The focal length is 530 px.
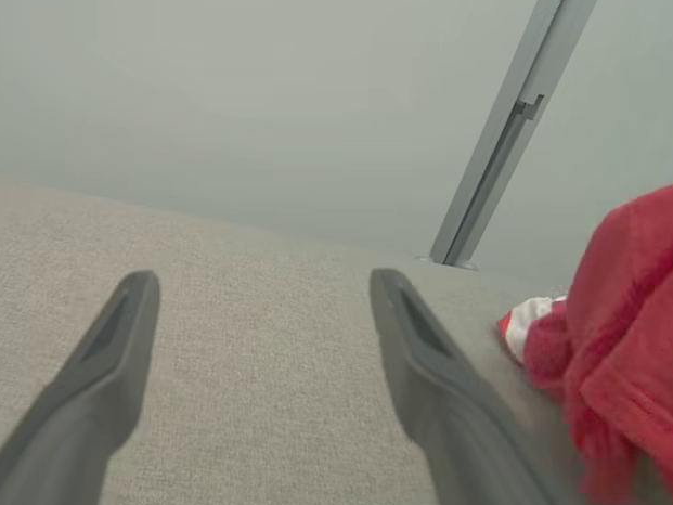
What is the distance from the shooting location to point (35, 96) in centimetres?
61.7

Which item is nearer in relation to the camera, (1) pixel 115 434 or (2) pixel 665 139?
(1) pixel 115 434

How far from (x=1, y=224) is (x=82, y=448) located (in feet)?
1.112

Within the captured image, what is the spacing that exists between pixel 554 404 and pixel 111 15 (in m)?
0.595

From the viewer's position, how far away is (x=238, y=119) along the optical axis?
0.677 meters

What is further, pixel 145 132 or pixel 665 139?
pixel 665 139

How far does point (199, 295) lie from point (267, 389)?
0.086 meters

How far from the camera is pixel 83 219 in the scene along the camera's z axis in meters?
0.378

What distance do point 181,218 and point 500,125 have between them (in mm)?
493

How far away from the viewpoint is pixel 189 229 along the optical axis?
413 mm

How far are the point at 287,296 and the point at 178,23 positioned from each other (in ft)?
1.388

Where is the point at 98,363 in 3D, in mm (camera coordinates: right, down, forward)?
(-35, 16, 76)

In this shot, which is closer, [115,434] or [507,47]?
[115,434]

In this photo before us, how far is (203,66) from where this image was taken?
25.04 inches

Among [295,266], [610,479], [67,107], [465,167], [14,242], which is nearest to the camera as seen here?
[610,479]

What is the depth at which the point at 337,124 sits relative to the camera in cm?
70.2

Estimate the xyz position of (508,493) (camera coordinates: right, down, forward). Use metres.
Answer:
(0.019, 0.028, 0.066)

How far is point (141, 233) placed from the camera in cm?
38.2

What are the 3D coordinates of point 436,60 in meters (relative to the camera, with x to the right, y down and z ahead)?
(0.126, -0.246, 0.681)

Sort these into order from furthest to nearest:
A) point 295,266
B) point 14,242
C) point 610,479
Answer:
point 295,266 > point 14,242 > point 610,479

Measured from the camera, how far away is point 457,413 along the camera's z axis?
0.250 feet

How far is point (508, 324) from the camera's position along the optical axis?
0.386 m

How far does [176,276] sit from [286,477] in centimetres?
15.6
